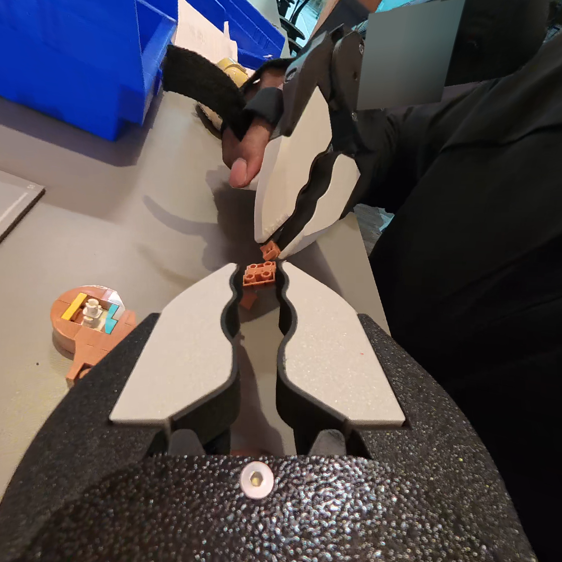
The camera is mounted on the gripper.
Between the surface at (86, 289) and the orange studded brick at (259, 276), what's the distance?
Approximately 88 mm.

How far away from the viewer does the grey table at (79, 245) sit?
Looks like 162 mm.

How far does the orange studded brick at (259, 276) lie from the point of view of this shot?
It's roughly 135 mm from the lens.

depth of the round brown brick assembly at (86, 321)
Roughly 126 mm.

